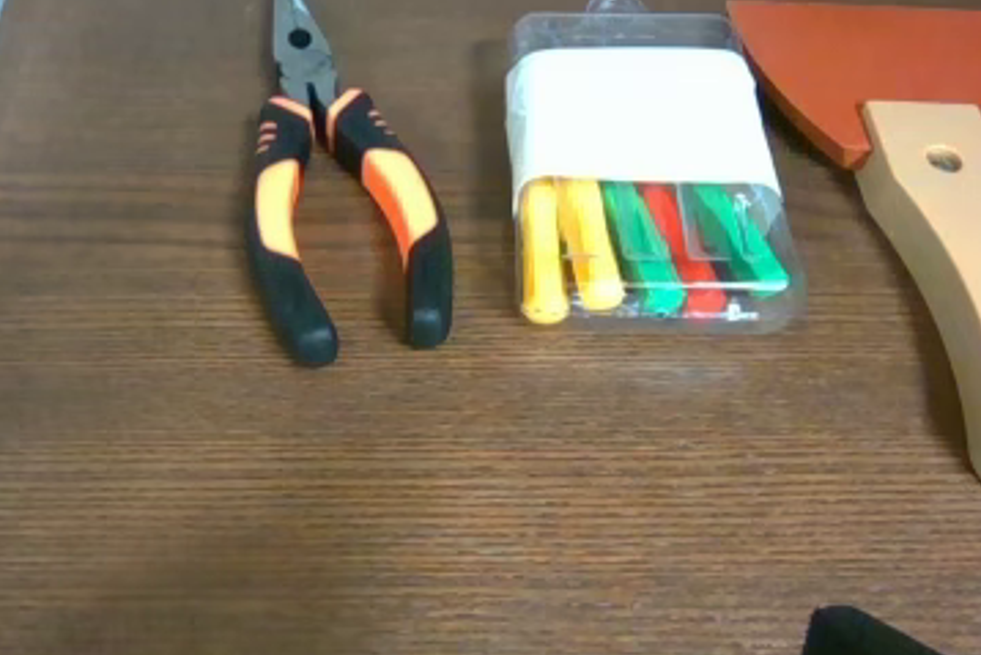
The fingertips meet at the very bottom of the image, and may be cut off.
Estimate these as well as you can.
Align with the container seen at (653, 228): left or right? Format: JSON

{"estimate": "right"}

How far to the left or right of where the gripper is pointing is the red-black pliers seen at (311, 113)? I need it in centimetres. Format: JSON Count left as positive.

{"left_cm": 1.7}

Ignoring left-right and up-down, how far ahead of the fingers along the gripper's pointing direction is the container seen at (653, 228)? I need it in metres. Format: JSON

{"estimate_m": 0.151}

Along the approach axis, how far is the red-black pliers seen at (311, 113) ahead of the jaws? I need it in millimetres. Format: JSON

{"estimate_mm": 209}

